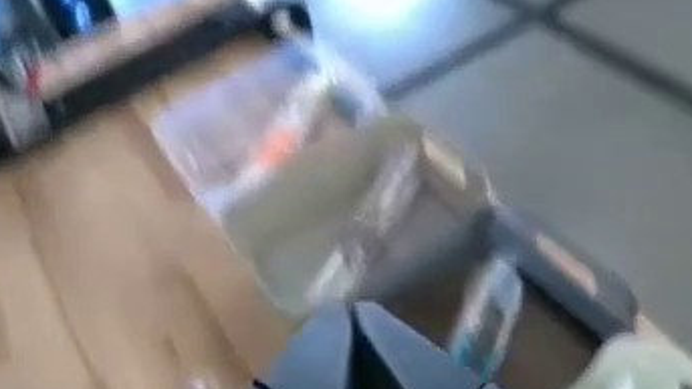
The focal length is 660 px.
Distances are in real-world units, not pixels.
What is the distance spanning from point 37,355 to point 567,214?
1.339 metres

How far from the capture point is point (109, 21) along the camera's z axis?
249.9 cm

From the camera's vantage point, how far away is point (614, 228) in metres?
1.577

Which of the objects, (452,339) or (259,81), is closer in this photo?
(452,339)

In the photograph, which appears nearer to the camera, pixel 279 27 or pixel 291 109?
pixel 291 109

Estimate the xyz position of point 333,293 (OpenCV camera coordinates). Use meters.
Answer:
(-0.011, 0.079, 0.522)

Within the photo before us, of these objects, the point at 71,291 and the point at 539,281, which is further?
the point at 71,291

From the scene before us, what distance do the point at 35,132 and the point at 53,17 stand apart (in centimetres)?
181.5

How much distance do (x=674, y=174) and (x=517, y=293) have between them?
133.8cm

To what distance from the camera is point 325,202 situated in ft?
1.977

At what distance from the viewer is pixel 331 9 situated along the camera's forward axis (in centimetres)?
244.8

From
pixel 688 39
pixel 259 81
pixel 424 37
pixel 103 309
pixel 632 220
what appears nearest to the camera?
pixel 103 309

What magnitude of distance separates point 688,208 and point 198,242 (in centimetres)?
134.3

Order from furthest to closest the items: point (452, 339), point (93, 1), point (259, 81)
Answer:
point (93, 1), point (259, 81), point (452, 339)

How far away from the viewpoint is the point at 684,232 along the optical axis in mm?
1540

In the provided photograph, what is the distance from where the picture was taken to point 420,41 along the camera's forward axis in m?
2.223

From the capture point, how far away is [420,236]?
1.873ft

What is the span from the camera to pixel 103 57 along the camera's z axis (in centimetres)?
86.4

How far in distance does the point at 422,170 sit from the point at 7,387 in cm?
41.4

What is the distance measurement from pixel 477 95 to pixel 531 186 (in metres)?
0.396

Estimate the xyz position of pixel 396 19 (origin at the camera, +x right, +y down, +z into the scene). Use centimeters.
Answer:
(17.0, -61.0, 233.1)

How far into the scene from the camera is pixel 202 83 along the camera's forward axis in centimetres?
79.9

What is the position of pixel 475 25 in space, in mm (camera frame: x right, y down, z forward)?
(422, -559, 2231)
